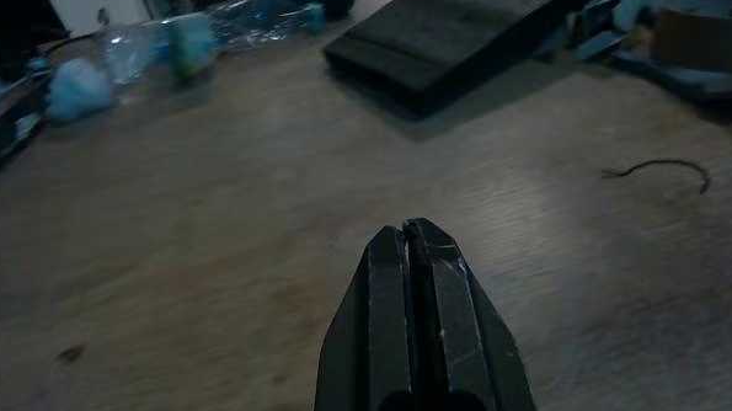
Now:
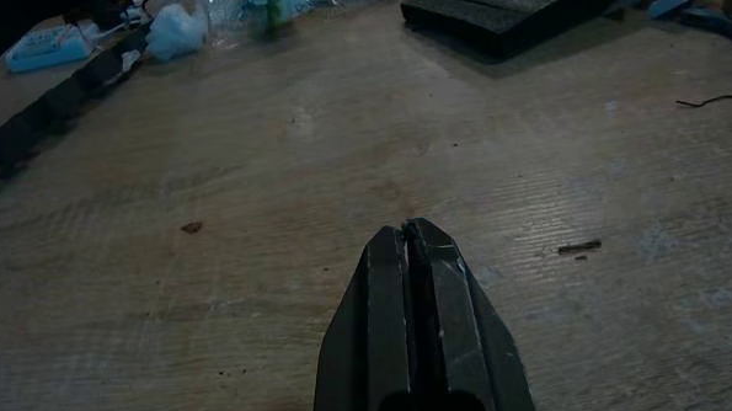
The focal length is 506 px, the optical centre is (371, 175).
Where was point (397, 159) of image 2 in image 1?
[305, 252]
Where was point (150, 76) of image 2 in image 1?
[50, 143]
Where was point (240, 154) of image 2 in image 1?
[136, 248]
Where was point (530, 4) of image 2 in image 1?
[452, 55]
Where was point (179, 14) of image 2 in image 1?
[80, 71]
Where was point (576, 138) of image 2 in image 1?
[496, 220]
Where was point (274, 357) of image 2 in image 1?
out of view
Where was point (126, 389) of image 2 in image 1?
out of view
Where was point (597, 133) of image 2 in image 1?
[518, 213]
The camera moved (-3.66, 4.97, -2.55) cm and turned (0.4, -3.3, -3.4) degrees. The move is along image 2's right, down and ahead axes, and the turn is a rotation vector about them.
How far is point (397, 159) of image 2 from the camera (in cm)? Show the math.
In image 1: (305, 252)
Lens distortion: small
With the camera's turn undone = (305, 252) rotated by (-0.4, 3.3, 3.4) degrees = (330, 252)
Shift in y = 252 - 159 = 93 px
Pixels from centre = 252 - 175 = 77 px
Depth = (focal length × move down - pixels from centre × move ahead) / shift = (506 × 4.97 - 77 × (-2.55)) / 93 = (2514.82 - (-196.35)) / 93 = 2711.17 / 93 = 29.2 cm
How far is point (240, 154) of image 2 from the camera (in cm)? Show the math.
In image 1: (136, 248)
Lens distortion: small
With the camera's turn undone = (136, 248) rotated by (-0.4, 3.3, 3.4) degrees = (166, 237)
Shift in y = 237 - 154 = 83 px
Pixels from centre = 237 - 175 = 62 px
Depth = (focal length × move down - pixels from centre × move ahead) / shift = (506 × 4.97 - 62 × (-2.55)) / 83 = (2514.82 - (-158.1)) / 83 = 2672.92 / 83 = 32.2 cm
